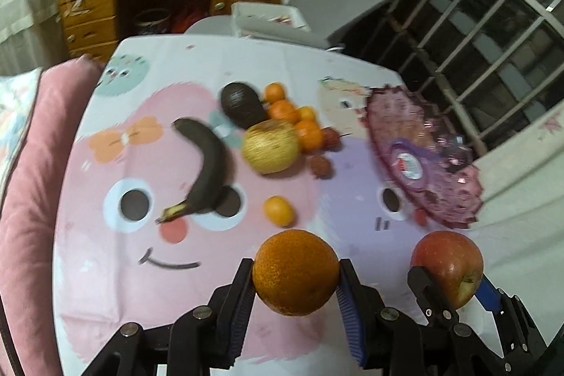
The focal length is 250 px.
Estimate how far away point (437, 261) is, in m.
0.151
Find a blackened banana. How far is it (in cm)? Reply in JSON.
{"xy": [208, 168], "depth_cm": 27.1}
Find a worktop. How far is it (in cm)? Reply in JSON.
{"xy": [103, 306], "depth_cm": 19.6}
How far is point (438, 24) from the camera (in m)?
0.492
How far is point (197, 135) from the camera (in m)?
0.285
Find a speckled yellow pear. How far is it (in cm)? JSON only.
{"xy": [270, 148], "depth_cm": 27.4}
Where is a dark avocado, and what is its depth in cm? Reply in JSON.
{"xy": [242, 105], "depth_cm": 29.9}
